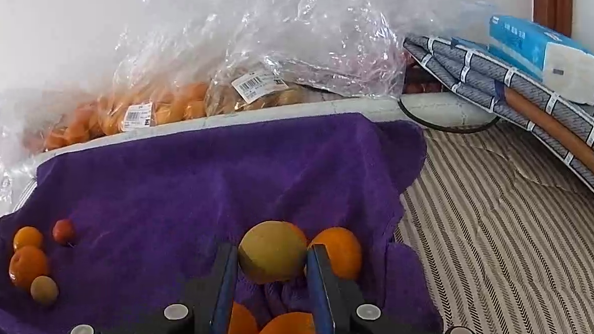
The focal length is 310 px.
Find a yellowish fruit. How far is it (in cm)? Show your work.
Pixel: (272, 248)
Endpoints: (267, 221), (276, 281)
Size in pixels = sqrt((276 - 267)**2 + (281 - 221)**2) = 61 px
True size ~ 2.4 cm
Distance = focal length * true size / size in pixels = 310 * 2.4 / 61 = 12.2 cm
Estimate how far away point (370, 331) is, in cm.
6.9
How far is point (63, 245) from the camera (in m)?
0.231
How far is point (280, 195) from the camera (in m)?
0.225
